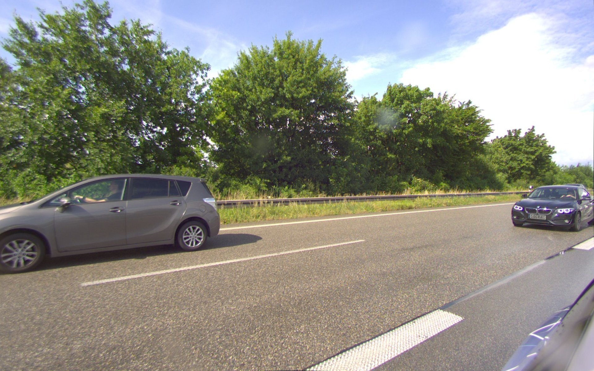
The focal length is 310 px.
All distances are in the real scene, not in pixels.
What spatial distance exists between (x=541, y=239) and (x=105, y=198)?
33.9ft

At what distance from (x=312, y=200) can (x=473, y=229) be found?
22.6 feet

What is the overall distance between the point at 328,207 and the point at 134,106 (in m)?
10.3

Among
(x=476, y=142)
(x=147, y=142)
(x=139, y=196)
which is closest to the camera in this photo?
(x=139, y=196)

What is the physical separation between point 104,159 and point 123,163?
68cm

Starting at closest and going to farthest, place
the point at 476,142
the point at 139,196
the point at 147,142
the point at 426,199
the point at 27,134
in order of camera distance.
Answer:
the point at 139,196
the point at 27,134
the point at 147,142
the point at 426,199
the point at 476,142

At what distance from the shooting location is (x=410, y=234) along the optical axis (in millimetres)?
8563

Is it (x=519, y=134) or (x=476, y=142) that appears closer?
(x=476, y=142)

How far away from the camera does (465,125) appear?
26929 millimetres

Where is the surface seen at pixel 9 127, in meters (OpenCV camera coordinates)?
(-10.46, -1.94, 11.33)

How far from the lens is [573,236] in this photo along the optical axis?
8481 mm

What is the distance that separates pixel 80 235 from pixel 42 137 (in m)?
9.32

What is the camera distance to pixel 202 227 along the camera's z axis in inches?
267

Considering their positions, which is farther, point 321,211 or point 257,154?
point 257,154

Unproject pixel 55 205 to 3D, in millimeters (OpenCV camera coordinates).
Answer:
(-4043, 381, 5229)

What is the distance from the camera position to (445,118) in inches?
929

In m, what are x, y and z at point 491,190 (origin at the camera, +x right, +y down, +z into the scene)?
(19.13, 0.81, 29.67)

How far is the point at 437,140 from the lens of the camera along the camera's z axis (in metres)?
25.1

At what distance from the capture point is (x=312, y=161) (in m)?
19.8

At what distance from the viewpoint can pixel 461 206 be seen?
62.4ft

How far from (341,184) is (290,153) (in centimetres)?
383

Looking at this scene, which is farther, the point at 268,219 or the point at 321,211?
the point at 321,211

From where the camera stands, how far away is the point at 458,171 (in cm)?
3014
